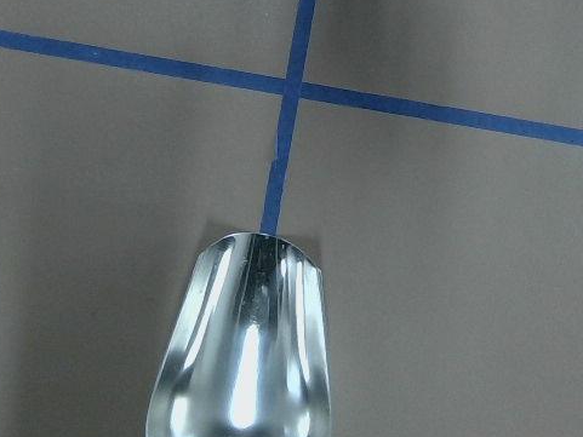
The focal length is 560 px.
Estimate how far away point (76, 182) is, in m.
0.331
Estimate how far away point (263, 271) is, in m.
0.322
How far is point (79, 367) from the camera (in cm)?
32.9
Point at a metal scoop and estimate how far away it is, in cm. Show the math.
Location: (244, 375)
Opposite edges: (171, 340), (325, 340)
Size in the image = 325 - 171 = 154 px
Real size ≈ 8.7 cm
Distance = focal length × real size / size in the image = 560 × 8.7 / 154 = 31.6 cm
